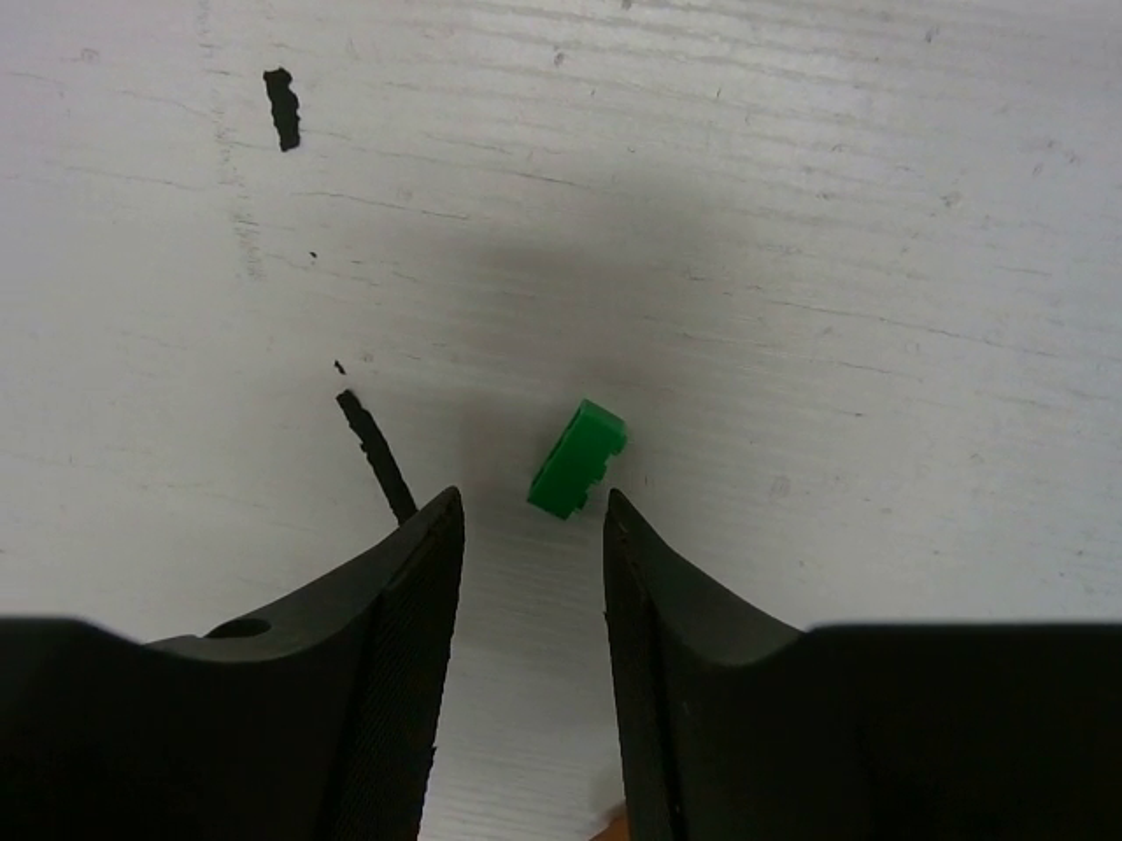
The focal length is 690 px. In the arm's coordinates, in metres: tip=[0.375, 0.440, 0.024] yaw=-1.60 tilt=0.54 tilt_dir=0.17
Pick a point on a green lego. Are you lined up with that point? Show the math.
Green lego: at (593, 437)
Going straight down, the gripper lands at: (532, 507)
Offset right in the picture ≈ 0.013 m
Offset up in the picture ≈ 0.018 m
Picture right, in the arm's axes = (cos(yaw), sin(yaw)) = (cos(-1.60), sin(-1.60)) = (-0.029, -1.000)
Picture up, in the arm's axes = (-sin(yaw), cos(yaw)) = (1.000, -0.029)
Move = offset right × picture right + offset up × picture up = 0.013 × (-0.029, -1.000) + 0.018 × (1.000, -0.029) = (0.018, -0.014) m
Goal = tip + move = (0.375, 0.440) + (0.018, -0.014) = (0.393, 0.426) m
Distance to move = √(0.018² + (-0.014)²) = 0.023 m
Lined up (within 0.02 m)? 0.023 ≥ 0.02, so no
